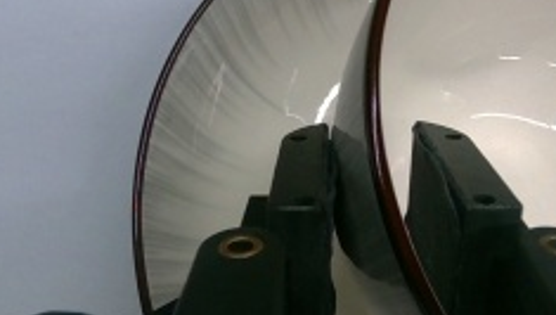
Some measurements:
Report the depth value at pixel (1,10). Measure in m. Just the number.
0.149

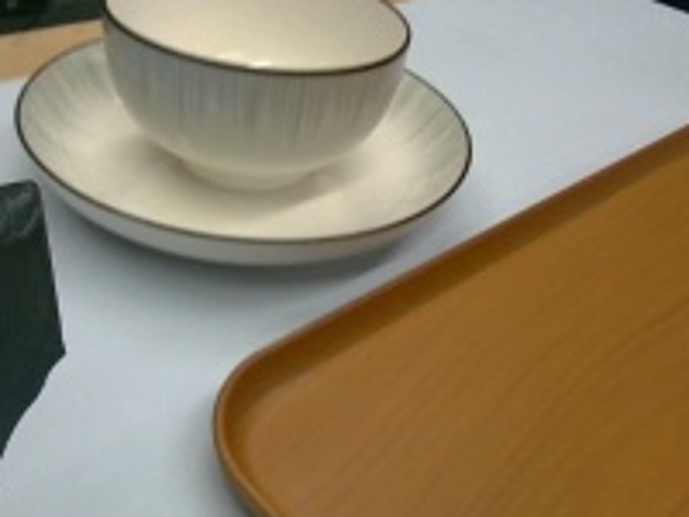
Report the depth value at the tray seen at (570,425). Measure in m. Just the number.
0.229

